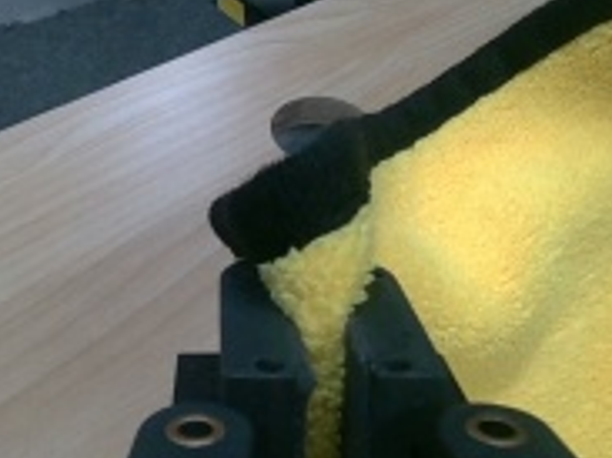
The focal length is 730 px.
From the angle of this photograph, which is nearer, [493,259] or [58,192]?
[493,259]

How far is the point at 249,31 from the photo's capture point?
392mm

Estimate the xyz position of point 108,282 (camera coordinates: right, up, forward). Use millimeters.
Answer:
(-76, -20, 270)

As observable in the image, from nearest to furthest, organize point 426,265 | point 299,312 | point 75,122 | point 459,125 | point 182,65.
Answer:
point 299,312 → point 426,265 → point 459,125 → point 75,122 → point 182,65

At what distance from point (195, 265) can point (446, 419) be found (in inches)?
8.54

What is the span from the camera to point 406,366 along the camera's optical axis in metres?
0.08

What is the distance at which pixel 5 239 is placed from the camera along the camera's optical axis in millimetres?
278

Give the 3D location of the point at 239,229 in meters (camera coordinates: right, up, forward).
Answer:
(-0.009, 0.000, 0.097)

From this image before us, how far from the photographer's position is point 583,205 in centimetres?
14.1

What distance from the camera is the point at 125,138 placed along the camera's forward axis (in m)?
0.33

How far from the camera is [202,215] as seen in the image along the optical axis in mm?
300

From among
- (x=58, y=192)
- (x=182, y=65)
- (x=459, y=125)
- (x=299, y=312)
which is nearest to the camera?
(x=299, y=312)

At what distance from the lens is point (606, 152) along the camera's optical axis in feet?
0.48

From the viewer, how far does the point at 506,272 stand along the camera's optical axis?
0.420ft

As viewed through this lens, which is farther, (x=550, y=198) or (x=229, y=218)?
(x=550, y=198)

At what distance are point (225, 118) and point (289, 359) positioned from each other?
273 millimetres

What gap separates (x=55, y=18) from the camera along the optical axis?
136.6cm

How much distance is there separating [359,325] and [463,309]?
0.04 meters

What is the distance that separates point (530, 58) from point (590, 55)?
0.035 ft

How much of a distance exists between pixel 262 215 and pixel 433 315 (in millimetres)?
36

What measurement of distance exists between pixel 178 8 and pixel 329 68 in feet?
3.76

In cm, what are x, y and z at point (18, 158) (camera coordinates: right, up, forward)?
(-12.6, 3.1, 30.9)

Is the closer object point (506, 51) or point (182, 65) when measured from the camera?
point (506, 51)
